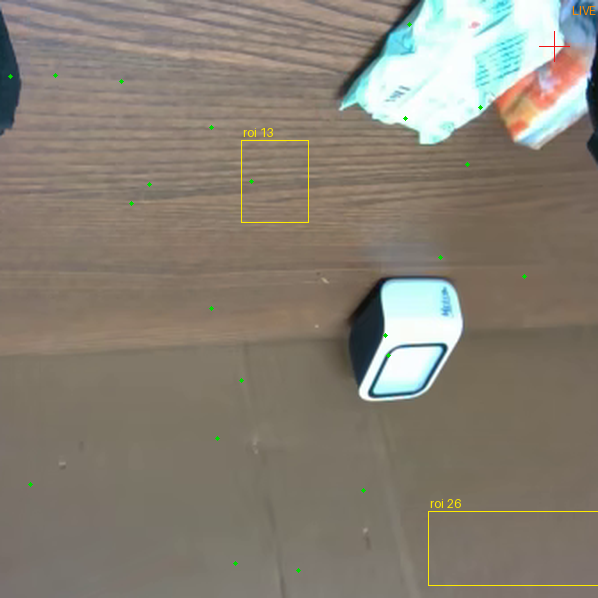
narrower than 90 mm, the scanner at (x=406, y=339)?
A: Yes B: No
B: No
